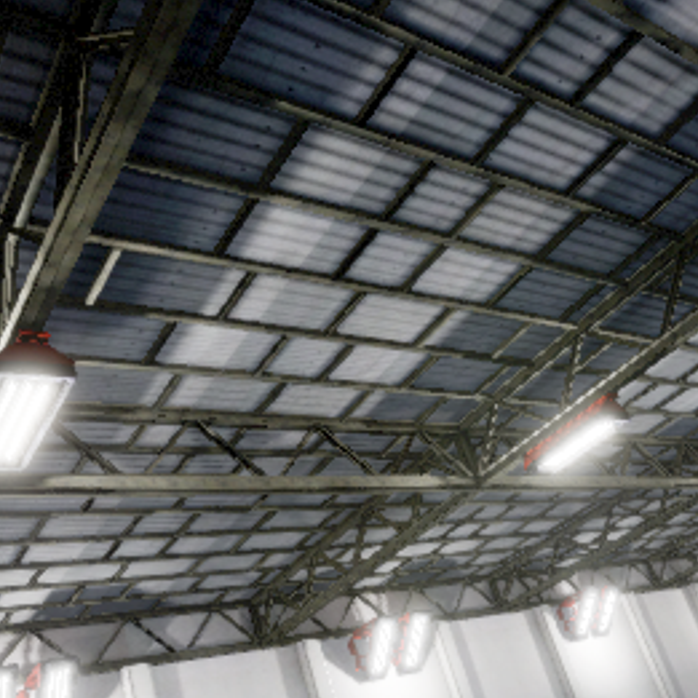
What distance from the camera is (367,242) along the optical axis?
30.3 ft

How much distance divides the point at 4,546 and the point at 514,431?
8378mm

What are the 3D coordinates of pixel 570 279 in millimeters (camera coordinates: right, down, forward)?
(2892, -828, 11127)

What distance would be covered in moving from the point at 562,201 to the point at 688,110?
1518 millimetres

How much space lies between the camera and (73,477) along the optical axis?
9720mm

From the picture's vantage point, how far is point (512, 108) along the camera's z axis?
27.3 feet

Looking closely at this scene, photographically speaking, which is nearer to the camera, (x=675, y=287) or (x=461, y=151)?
(x=461, y=151)

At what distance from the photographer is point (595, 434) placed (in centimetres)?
1190

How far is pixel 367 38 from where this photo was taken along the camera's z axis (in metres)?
7.26

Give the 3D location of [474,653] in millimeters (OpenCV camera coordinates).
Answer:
(3284, 8006, 21170)

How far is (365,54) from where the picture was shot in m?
7.38

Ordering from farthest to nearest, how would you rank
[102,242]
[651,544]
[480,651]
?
[651,544]
[480,651]
[102,242]

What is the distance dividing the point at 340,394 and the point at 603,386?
363 centimetres

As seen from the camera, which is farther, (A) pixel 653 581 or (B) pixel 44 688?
(A) pixel 653 581

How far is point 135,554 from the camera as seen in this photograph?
14.7m

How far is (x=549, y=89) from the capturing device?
8242 millimetres

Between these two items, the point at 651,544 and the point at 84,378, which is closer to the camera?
the point at 84,378

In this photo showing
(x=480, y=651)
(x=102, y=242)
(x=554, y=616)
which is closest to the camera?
(x=102, y=242)

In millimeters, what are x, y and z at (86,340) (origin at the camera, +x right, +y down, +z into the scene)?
(-2738, 0, 9468)

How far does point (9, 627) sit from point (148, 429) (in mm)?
7070

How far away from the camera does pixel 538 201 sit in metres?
9.59

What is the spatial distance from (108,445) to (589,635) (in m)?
17.7

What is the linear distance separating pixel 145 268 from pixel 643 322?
7.50m
